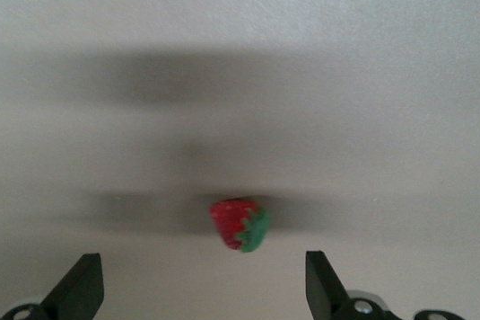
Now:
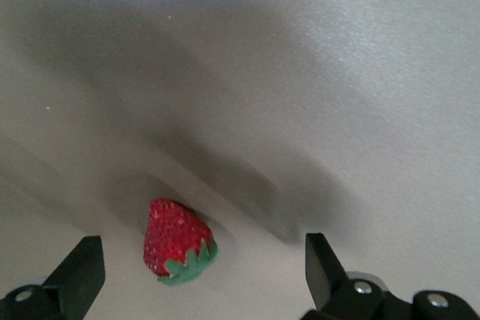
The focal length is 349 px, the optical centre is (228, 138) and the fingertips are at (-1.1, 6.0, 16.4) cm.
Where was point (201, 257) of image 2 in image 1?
[254, 219]
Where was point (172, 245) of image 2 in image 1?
[232, 224]
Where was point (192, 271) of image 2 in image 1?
[257, 231]
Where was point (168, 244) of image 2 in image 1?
[230, 225]
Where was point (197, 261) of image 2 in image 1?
[252, 222]
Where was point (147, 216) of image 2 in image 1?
[214, 220]
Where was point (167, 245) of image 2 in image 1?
[229, 226]
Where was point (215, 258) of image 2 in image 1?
[266, 215]
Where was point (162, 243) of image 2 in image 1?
[227, 226]
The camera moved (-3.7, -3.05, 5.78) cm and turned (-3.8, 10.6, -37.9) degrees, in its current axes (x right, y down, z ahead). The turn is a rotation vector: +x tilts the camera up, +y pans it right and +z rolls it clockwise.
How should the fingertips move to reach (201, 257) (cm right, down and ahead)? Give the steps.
In image 1: (254, 219)
Lens distortion: small
Corrected for the turn = (254, 219) rotated by (3.8, -10.6, 37.9) degrees = (146, 176)
Disparity in y = 176 - 257 = -81 px
Pixels from centre = 176 - 138 = 38 px
Depth = (focal length × move down - pixels from centre × move ahead) / disparity = (349 × (-3.05) - 38 × 5.78) / (-81) = (-1064.45 - 219.64) / (-81) = -1284.09 / (-81) = 15.9 cm
Right of the camera = (x - centre x) × depth / focal length = (201 - 228) × 15.9 / 349 = -1.2 cm
Down from the camera = (y - centre y) × depth / focal length = (257 - 138) × 15.9 / 349 = 5.4 cm
Offset = (right, down, depth) - fingertips = (-1.2, 5.4, 15.9) - (-1.1, 6.0, 16.4) = (-0.1, -0.6, -0.5) cm
Between the fingers? yes
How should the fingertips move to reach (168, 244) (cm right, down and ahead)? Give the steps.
In image 1: (230, 225)
Lens distortion: small
Corrected for the turn = (230, 225) rotated by (3.8, -10.6, 37.9) degrees = (122, 166)
Disparity in y = 166 - 244 = -78 px
Pixels from centre = 166 - 138 = 28 px
Depth = (focal length × move down - pixels from centre × move ahead) / disparity = (349 × (-3.05) - 28 × 5.78) / (-78) = (-1064.45 - 161.84) / (-78) = -1226.29 / (-78) = 15.7 cm
Right of the camera = (x - centre x) × depth / focal length = (168 - 228) × 15.7 / 349 = -2.7 cm
Down from the camera = (y - centre y) × depth / focal length = (244 - 138) × 15.7 / 349 = 4.8 cm
Offset = (right, down, depth) - fingertips = (-2.7, 4.8, 15.7) - (-1.1, 6.0, 16.4) = (-1.6, -1.2, -0.7) cm
Between the fingers? maybe
